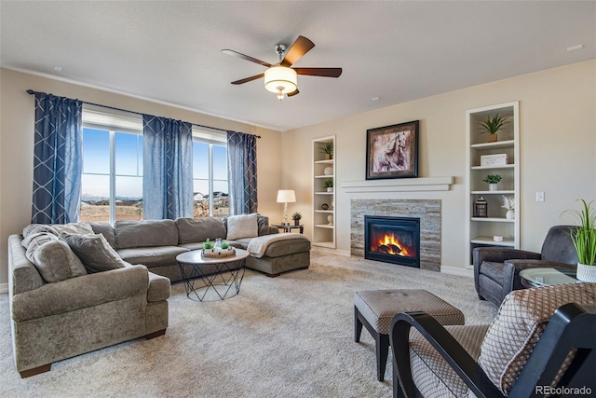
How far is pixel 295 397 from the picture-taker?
65.1 inches

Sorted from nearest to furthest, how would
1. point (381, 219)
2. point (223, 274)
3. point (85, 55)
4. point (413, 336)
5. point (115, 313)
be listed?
point (413, 336) → point (115, 313) → point (85, 55) → point (223, 274) → point (381, 219)

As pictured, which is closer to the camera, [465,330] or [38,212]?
[465,330]

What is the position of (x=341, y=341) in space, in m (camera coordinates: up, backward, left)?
(-1.14, -2.28, -0.35)

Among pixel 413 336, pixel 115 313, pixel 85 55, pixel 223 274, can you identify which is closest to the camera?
pixel 413 336

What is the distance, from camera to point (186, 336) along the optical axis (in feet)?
7.82

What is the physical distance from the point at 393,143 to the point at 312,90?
1736 mm

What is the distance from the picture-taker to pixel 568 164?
136 inches

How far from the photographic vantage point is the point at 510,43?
2955 millimetres

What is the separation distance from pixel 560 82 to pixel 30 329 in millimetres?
5705

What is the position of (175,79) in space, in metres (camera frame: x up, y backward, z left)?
(1.62, -3.90, 1.67)

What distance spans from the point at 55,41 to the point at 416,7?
3.52 m

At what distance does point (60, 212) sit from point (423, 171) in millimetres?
5343

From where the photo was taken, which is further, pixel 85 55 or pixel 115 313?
pixel 85 55

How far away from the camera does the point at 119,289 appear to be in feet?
7.14

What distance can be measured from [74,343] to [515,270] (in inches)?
139

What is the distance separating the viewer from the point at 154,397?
5.41 feet

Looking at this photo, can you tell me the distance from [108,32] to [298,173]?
14.5ft

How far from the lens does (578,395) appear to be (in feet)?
2.32

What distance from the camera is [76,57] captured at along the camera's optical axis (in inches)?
128

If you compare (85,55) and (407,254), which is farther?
(407,254)

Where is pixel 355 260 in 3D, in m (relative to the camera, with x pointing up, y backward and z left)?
(-1.13, -5.28, -1.06)

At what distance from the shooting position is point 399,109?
497 cm
